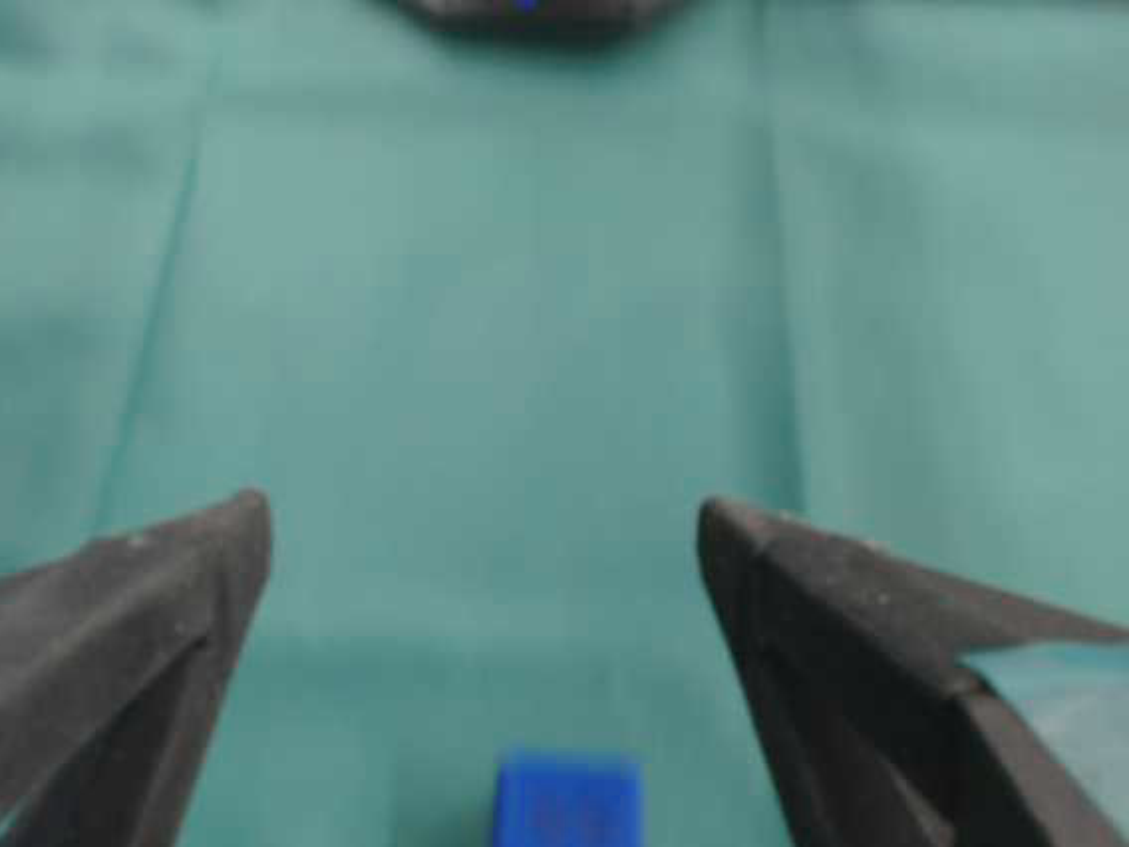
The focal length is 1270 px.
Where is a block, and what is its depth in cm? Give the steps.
Position in the image: (567, 824)
Opposite edges: (493, 825), (641, 825)
Apparent span = 641 - 493 = 148 px
Real span ≈ 3.9 cm
Distance from the camera = focal length · real span / apparent span = 1270 · 3.9 / 148 = 33.5 cm
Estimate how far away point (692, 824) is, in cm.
38.0
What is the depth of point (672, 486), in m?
0.45
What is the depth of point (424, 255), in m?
0.50
